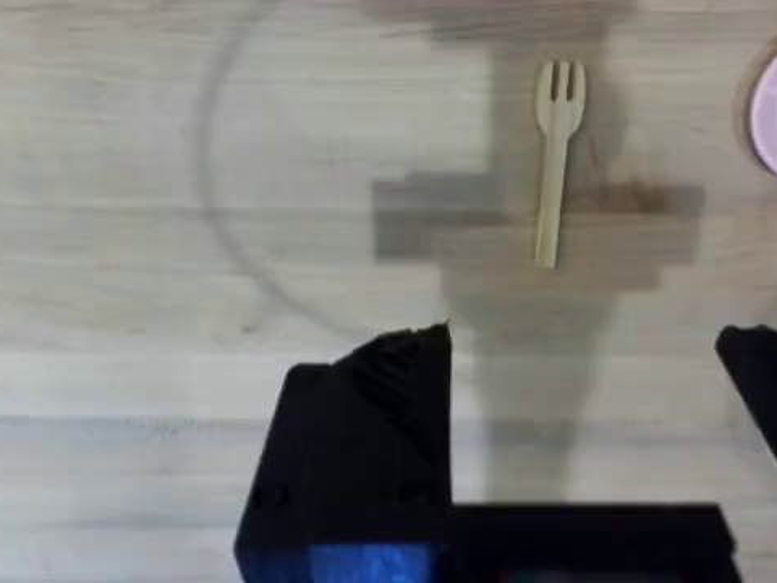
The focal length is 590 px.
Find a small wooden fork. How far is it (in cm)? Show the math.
Location: (562, 78)
Edge pixels: (559, 234), (561, 62)
Size in the image = sqrt((561 - 559)^2 + (234 - 62)^2) = 172 px
Physical size ≈ 9.4 cm
Distance from the camera = focal length * physical size / size in the image = 590 * 9.4 / 172 = 32.2 cm
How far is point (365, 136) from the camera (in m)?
0.327
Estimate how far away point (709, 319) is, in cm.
36.6
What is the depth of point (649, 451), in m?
0.400
